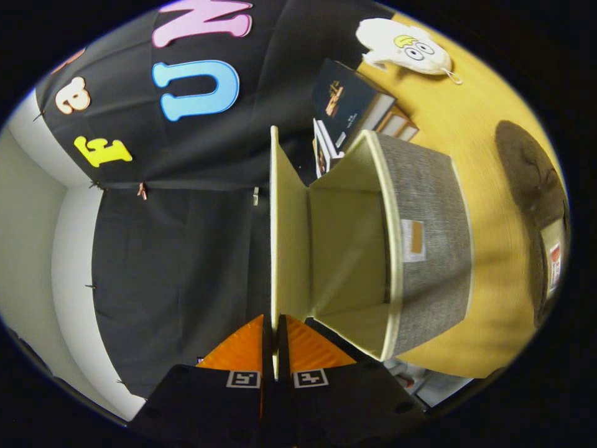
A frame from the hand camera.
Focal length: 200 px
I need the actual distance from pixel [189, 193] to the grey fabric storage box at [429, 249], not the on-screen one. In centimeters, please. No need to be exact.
129 centimeters

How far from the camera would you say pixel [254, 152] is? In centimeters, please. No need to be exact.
92 centimeters

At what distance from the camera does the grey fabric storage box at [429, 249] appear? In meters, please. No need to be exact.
0.17 meters

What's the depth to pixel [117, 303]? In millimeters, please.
807 millimeters

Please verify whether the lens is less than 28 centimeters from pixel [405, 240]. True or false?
true

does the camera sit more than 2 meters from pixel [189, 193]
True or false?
false

